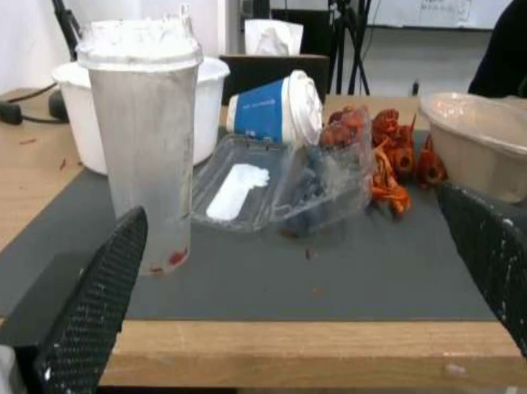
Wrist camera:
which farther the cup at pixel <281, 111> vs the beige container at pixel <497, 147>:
cup
